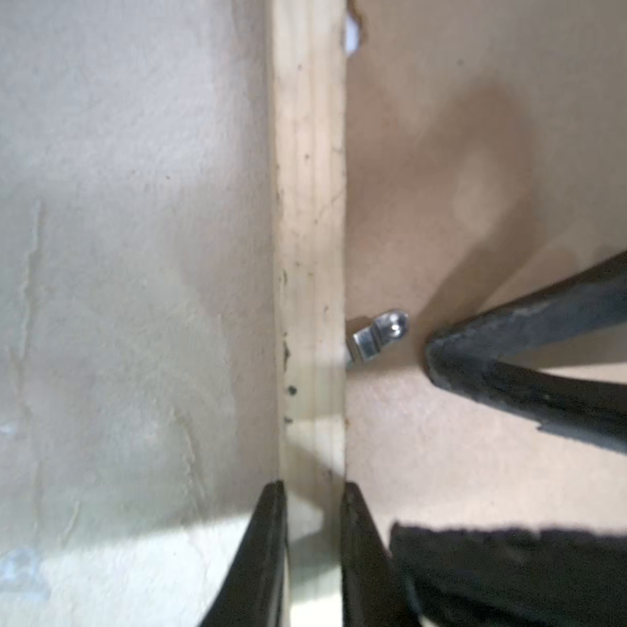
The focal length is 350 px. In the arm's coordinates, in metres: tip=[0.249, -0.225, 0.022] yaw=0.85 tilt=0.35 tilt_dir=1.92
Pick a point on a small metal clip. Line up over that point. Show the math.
Small metal clip: at (388, 327)
Going straight down, the gripper lands at: (307, 506)
Offset right in the picture: about 0.025 m
Offset up in the picture: about 0.043 m
Picture right, in the arm's axes = (cos(yaw), sin(yaw)) = (cos(0.85), sin(0.85)) = (0.660, 0.751)
Picture up, in the arm's axes = (-sin(yaw), cos(yaw)) = (-0.751, 0.660)
Move = offset right * picture right + offset up * picture up = 0.025 * (0.660, 0.751) + 0.043 * (-0.751, 0.660) = (-0.016, 0.047) m
Goal = tip + move = (0.249, -0.225) + (-0.016, 0.047) = (0.233, -0.178) m
Length of the move = sqrt((-0.016)^2 + 0.047^2) = 0.050 m
Lined up before the move (within 0.02 m)? 0.050 >= 0.02, so no
